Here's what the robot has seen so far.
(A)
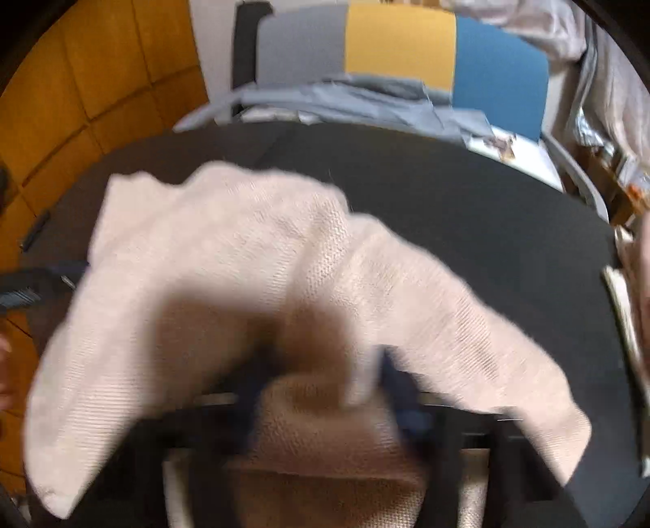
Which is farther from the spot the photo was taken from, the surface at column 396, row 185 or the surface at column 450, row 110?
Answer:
the surface at column 450, row 110
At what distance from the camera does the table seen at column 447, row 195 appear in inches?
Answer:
10.1 inches
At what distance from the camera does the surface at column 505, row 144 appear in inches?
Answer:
19.4 inches
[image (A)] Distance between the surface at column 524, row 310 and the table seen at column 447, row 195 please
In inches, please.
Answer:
6.2 inches
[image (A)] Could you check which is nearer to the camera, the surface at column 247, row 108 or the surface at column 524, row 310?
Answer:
the surface at column 524, row 310
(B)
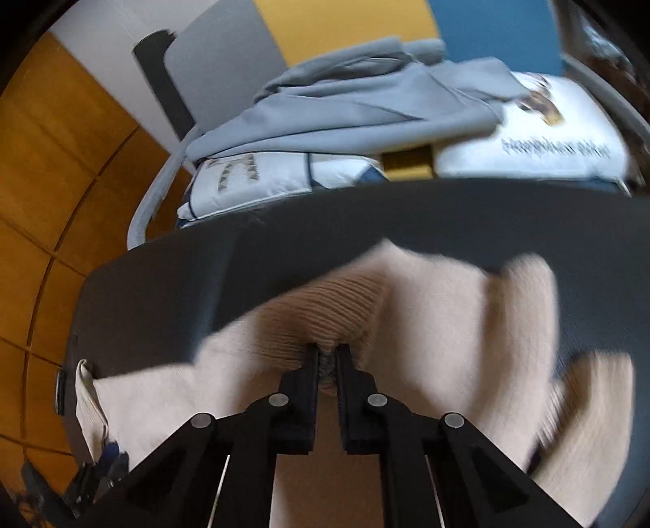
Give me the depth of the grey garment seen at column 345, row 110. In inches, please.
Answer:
14.4 inches
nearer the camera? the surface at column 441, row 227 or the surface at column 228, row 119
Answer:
the surface at column 441, row 227
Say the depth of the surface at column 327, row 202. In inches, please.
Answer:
7.7 inches
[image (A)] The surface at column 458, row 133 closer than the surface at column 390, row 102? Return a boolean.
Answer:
true
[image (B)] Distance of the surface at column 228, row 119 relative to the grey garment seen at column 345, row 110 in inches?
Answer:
18.0 inches
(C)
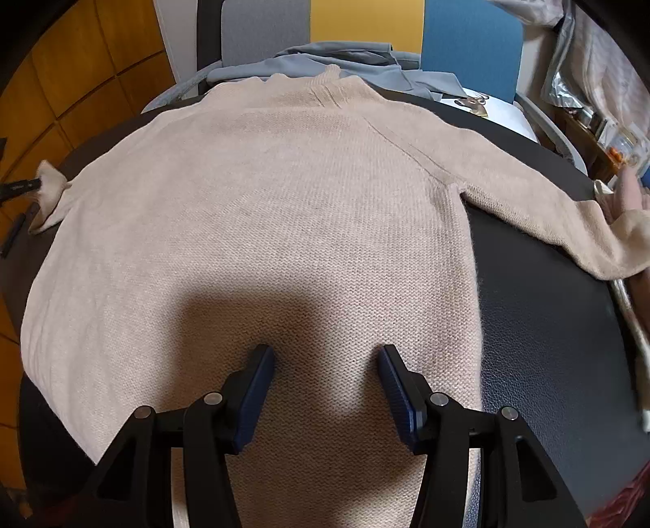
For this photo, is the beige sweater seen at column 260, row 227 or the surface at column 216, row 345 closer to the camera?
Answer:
the surface at column 216, row 345
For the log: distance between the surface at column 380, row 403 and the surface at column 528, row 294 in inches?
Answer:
5.5 inches
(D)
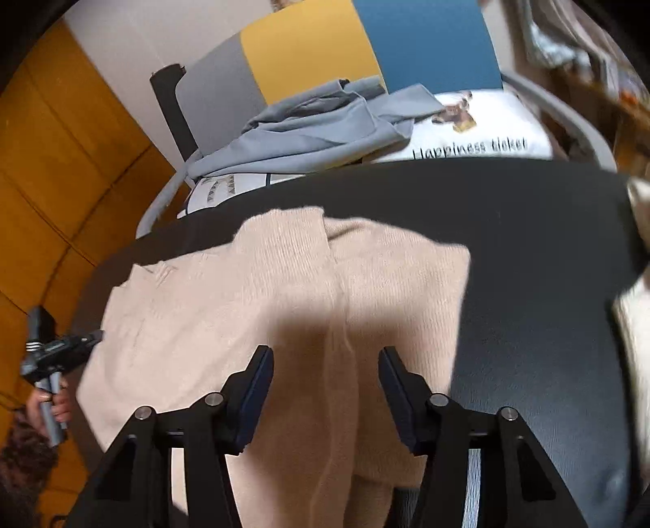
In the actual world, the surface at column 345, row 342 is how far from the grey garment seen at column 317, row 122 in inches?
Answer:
23.6 inches
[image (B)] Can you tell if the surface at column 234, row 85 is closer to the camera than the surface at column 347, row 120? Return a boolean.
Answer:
false
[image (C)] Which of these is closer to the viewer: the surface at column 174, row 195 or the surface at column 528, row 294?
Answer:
the surface at column 528, row 294
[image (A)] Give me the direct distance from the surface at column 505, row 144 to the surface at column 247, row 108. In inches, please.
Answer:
33.7 inches
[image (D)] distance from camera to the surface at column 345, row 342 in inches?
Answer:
6.0 inches
